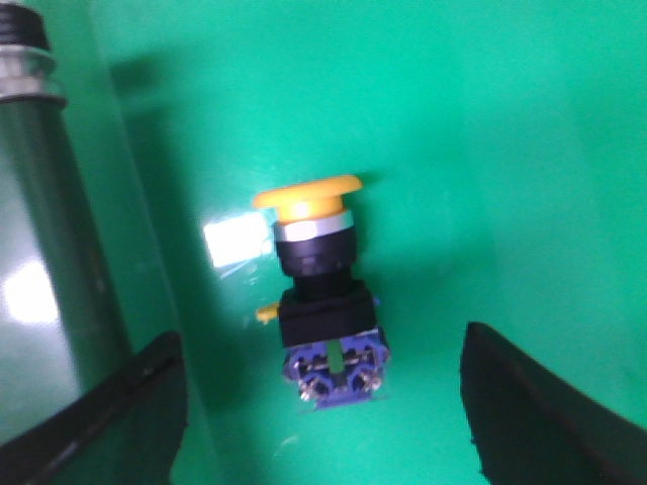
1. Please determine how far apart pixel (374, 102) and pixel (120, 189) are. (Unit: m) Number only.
0.100
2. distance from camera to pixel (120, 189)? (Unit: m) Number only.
0.182
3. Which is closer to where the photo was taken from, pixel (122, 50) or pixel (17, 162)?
pixel (17, 162)
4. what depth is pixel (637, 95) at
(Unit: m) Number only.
0.192
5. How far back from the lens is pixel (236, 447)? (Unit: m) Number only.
0.195
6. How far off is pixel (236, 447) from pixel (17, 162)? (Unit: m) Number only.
0.129
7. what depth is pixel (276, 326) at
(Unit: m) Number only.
0.194
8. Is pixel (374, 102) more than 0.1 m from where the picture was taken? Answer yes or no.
Yes.
